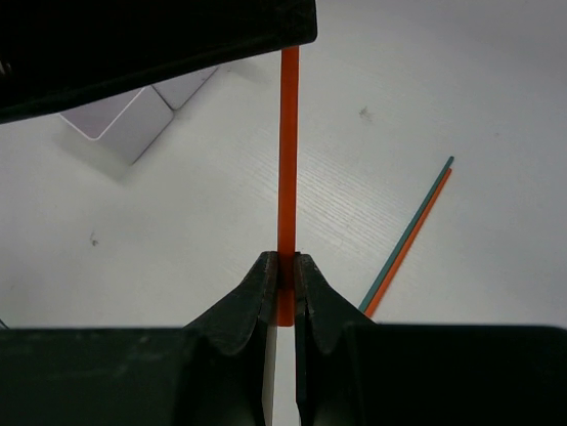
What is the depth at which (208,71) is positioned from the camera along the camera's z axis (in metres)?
0.520

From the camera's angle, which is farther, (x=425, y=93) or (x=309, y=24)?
(x=425, y=93)

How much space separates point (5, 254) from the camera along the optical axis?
1.673 ft

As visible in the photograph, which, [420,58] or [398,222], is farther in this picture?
[420,58]

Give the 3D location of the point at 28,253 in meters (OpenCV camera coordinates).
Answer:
(-0.320, 0.051, 0.503)

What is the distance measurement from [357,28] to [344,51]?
38 mm

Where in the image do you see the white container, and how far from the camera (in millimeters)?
(135,120), 470 millimeters

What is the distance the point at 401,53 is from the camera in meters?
0.475

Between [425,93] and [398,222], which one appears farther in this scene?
[425,93]

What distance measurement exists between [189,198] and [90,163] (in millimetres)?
160

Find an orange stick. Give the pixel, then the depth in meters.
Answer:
(288, 166), 0.136 meters

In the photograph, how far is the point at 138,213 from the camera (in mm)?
485

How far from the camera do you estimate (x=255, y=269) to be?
122mm

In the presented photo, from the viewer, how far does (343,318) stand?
0.084 m

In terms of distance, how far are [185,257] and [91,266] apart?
12.1 centimetres

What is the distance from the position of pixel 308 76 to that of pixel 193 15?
0.425 m

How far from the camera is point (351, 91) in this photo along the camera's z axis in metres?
0.473

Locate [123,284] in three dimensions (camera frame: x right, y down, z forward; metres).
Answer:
(-0.182, 0.081, 0.458)

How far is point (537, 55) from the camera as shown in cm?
43.6
